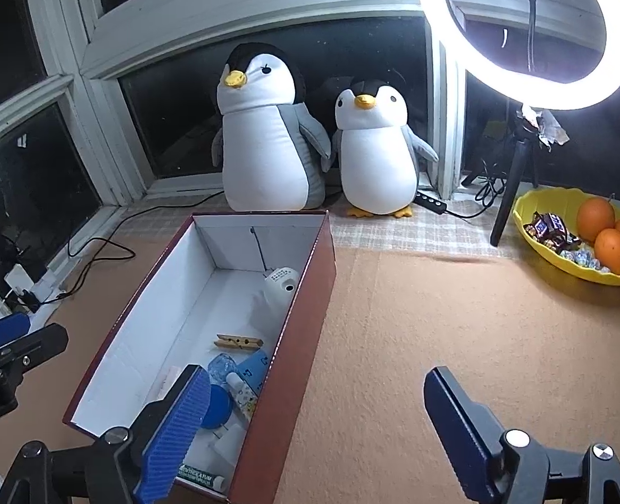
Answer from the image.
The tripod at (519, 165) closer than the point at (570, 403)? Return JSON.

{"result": false}

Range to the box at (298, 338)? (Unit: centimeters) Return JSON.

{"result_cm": 29.3}

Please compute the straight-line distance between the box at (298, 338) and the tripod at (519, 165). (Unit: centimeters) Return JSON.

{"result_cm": 38.1}

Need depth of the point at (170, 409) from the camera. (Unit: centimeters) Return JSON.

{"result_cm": 8.4}

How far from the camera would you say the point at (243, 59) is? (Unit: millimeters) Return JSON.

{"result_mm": 425}

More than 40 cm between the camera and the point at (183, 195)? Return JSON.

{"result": true}

